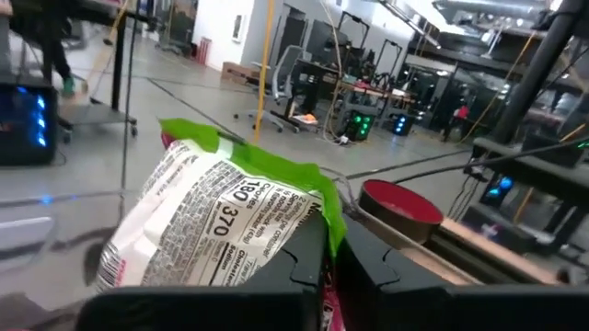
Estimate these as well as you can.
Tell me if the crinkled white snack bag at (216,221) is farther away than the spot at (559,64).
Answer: No.
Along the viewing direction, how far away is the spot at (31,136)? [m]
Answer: 1.7
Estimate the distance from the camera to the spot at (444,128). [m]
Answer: 5.2
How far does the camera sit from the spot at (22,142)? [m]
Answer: 1.6
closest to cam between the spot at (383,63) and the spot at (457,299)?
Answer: spot at (457,299)
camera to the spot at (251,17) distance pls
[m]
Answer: 5.2
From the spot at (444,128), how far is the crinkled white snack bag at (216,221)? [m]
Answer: 5.8
